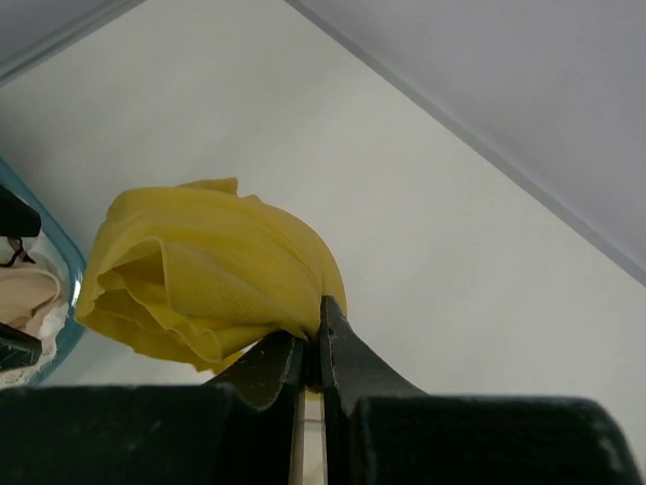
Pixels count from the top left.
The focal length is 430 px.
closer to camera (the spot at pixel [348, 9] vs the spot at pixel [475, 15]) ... the spot at pixel [475, 15]
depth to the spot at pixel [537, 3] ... 17 inches
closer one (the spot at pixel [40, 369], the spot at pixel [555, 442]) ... the spot at pixel [555, 442]
